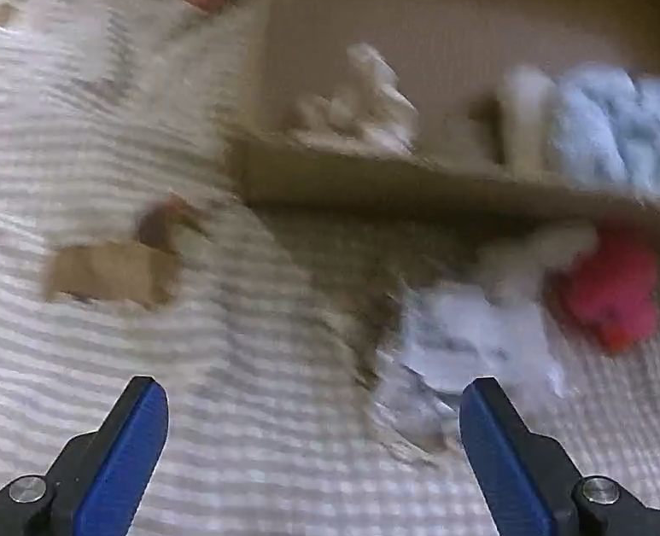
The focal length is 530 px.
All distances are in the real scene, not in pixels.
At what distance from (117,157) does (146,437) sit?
14.1 centimetres

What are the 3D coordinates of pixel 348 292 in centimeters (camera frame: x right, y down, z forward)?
(0.7, 0.9, 20.1)

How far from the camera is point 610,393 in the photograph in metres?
0.197

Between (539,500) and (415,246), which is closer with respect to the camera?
(539,500)

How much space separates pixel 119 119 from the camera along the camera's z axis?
0.215m

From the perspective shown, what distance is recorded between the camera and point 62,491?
73 millimetres

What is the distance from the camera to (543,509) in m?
0.071

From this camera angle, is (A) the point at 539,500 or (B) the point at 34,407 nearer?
(A) the point at 539,500

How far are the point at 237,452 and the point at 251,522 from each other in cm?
2.3

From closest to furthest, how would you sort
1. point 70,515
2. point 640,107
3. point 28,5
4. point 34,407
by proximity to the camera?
point 70,515
point 34,407
point 640,107
point 28,5

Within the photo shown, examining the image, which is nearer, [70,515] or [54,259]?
[70,515]

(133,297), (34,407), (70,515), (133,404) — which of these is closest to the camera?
(70,515)

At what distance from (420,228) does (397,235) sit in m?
0.011

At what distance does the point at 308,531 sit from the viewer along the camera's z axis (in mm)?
146

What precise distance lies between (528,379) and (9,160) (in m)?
0.228

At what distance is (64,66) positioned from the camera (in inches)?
8.88

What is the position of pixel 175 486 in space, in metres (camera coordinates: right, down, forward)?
(-0.046, 0.067, 0.146)

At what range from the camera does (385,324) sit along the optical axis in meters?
0.190

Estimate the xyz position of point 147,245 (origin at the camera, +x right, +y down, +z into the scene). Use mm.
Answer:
(-68, -8, 187)

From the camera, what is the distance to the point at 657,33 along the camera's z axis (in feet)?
0.869

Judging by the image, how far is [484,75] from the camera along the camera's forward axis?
242 mm

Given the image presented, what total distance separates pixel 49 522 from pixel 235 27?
24.3cm

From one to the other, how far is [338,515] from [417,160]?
0.108 metres
